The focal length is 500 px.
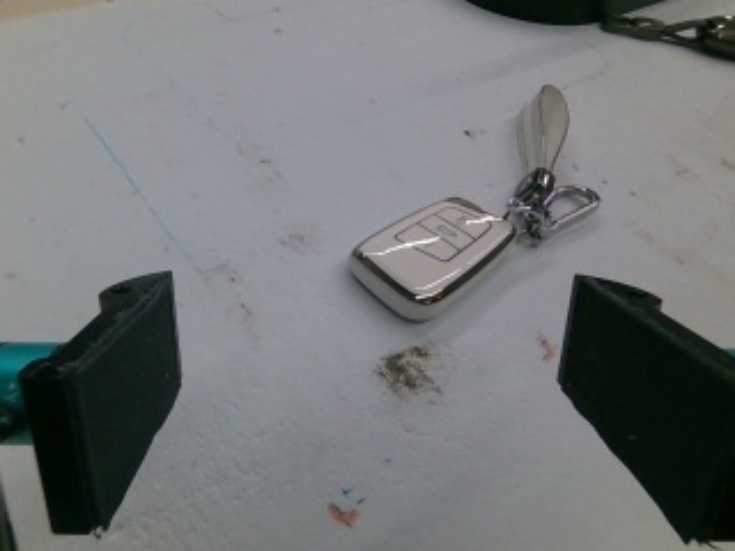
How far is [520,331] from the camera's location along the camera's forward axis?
0.199 meters

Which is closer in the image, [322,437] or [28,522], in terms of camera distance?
[28,522]

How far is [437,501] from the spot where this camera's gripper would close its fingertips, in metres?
0.076

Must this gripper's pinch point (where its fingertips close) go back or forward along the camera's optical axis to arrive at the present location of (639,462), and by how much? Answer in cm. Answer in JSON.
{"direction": "back", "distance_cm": 2.9}

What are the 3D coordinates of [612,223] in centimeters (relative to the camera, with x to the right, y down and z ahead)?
(11.6, -2.5, 24.9)

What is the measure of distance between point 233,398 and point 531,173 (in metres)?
0.174

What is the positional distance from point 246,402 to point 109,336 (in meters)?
0.096

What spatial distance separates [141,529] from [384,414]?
8.1 centimetres

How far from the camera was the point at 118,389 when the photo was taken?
7.4 cm

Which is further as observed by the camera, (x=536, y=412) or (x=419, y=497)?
(x=536, y=412)

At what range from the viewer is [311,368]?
175mm

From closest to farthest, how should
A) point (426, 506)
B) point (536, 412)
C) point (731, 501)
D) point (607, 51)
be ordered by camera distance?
point (731, 501), point (426, 506), point (536, 412), point (607, 51)

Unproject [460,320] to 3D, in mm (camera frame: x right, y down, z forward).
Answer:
(36, 17, 198)

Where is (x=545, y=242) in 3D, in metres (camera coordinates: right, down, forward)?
(0.080, -0.015, 0.235)

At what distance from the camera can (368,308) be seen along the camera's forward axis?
19.5cm

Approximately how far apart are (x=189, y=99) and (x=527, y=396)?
0.228 m

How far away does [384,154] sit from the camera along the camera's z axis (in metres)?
0.261

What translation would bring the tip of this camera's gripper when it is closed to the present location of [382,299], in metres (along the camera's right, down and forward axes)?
(0.006, 0.002, 0.079)

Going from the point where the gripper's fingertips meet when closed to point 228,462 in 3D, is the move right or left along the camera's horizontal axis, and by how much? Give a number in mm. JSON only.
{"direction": "left", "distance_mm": 42}

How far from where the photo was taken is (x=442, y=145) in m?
0.272

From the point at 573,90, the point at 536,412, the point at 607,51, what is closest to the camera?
the point at 536,412

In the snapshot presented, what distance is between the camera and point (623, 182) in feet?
0.894

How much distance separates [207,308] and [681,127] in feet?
0.986

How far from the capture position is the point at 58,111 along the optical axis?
248mm

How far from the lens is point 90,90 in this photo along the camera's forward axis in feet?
0.864

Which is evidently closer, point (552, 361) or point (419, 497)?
point (419, 497)

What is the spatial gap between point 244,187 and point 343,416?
0.394ft
